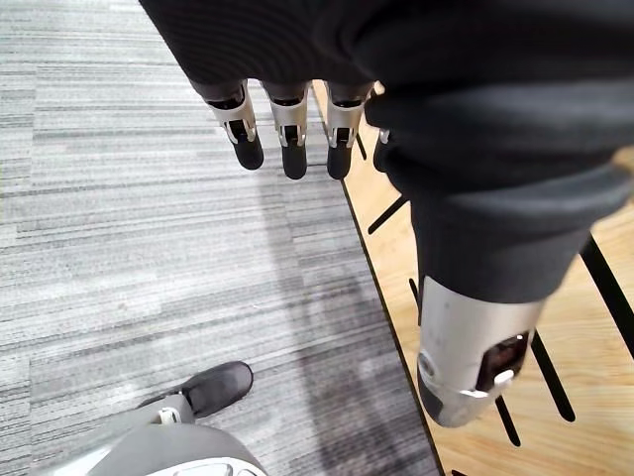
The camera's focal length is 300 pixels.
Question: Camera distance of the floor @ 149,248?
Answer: About 0.586 m

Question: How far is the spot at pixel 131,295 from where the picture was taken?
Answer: About 0.548 m

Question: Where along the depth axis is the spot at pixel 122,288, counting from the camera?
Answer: About 0.549 m

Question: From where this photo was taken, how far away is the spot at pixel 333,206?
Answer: About 0.749 m

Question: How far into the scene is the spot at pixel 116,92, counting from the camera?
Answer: About 0.692 m

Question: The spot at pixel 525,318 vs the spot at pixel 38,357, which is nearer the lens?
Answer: The spot at pixel 525,318

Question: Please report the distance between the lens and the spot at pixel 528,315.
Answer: About 0.073 m

